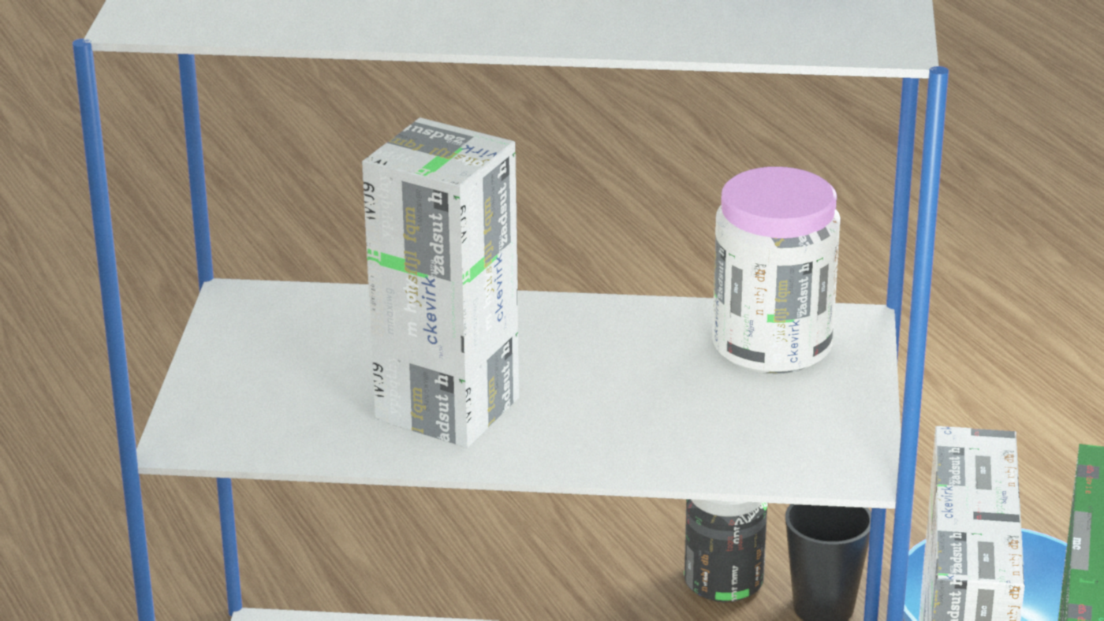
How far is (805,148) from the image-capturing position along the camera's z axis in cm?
273.9

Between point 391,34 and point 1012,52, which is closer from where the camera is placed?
point 391,34

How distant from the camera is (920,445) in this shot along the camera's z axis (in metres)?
2.251

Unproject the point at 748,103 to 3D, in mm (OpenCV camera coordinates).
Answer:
(219, -231, 2832)

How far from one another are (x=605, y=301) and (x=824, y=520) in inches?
12.33

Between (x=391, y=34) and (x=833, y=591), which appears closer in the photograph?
(x=391, y=34)

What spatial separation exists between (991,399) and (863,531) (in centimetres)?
34.1

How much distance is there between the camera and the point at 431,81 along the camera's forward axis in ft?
9.466

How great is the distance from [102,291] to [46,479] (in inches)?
25.55

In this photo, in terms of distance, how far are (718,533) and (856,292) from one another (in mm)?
526

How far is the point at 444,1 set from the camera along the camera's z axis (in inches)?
61.74

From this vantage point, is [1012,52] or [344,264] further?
[1012,52]

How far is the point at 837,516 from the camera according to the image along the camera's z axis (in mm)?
2041

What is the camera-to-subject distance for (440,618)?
203.6cm

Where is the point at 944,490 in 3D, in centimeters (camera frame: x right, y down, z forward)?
(26.8, 12.3, 173.6)

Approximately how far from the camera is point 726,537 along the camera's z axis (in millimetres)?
2019

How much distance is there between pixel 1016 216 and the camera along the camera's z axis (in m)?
2.608
